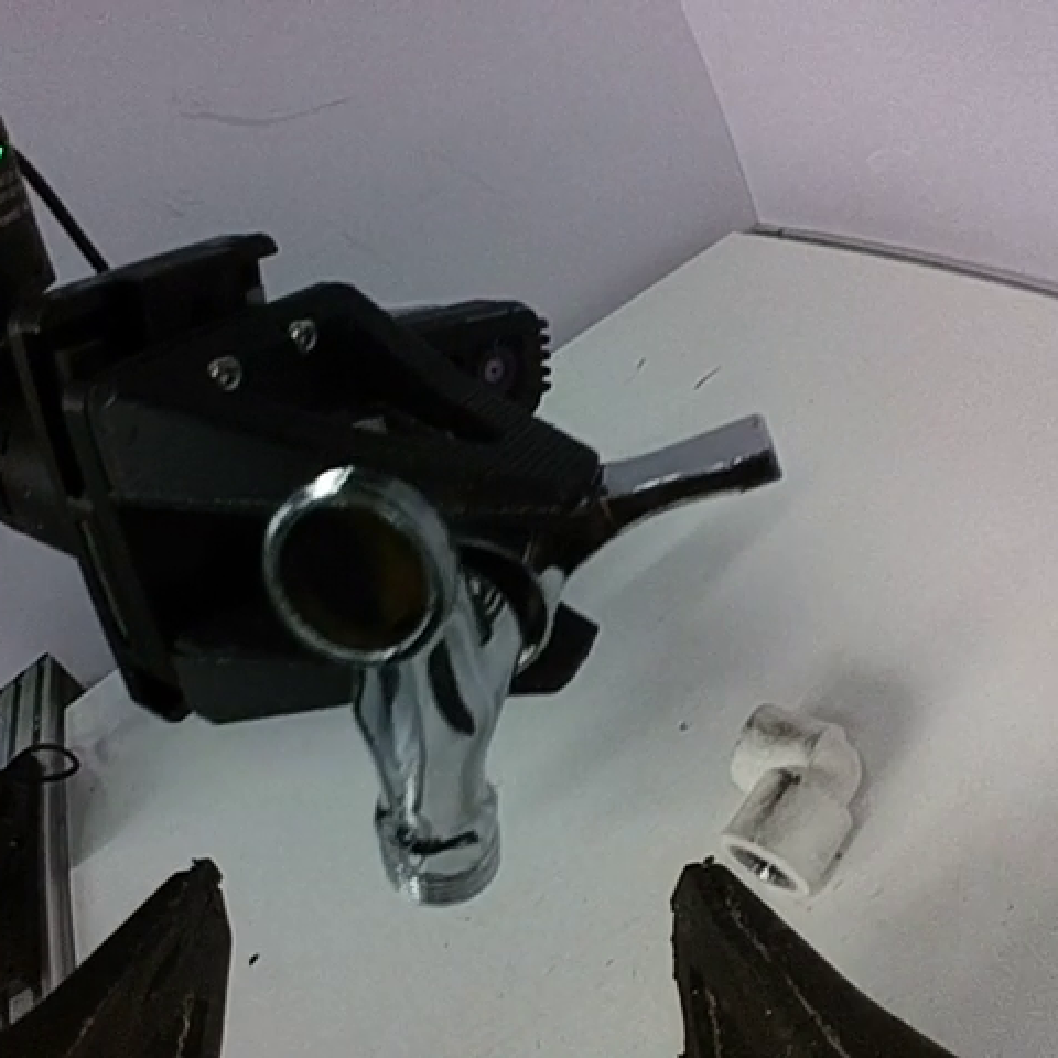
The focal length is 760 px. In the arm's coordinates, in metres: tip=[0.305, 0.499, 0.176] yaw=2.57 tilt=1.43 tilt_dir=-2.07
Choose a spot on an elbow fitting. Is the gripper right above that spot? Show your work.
Elbow fitting: at (790, 807)
Where the gripper would land: below the image
Gap right in the image ~ 0.054 m
Gap up in the image ~ 0.077 m
Image right, in the arm's axes = (cos(yaw), sin(yaw)) = (cos(2.57), sin(2.57)) = (-0.841, 0.541)
Image up, in the arm's axes = (-sin(yaw), cos(yaw)) = (-0.541, -0.841)
Move = gap right * image right + gap up * image up = 0.054 * (-0.841, 0.541) + 0.077 * (-0.541, -0.841) = (-0.087, -0.036) m
Goal = tip + move = (0.305, 0.499) + (-0.087, -0.036) = (0.218, 0.463) m
Distance to move = sqrt((-0.087)**2 + (-0.036)**2) = 0.094 m
Lined up (within 0.02 m)? 0.094 >= 0.02, so no
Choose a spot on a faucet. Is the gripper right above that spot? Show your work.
Faucet: at (430, 704)
Where the gripper would land: below the image
Gap right in the image ~ 0.010 m
Gap up in the image ~ 0.011 m
Image right, in the arm's axes = (cos(yaw), sin(yaw)) = (cos(2.57), sin(2.57)) = (-0.841, 0.541)
Image up, in the arm's axes = (-sin(yaw), cos(yaw)) = (-0.541, -0.841)
Move = gap right * image right + gap up * image up = 0.010 * (-0.841, 0.541) + 0.011 * (-0.541, -0.841) = (-0.014, -0.004) m
Goal = tip + move = (0.305, 0.499) + (-0.014, -0.004) = (0.291, 0.495) m
Distance to move = sqrt((-0.014)**2 + (-0.004)**2) = 0.015 m
Lined up (within 0.02 m)? 0.015 < 0.02, so yes
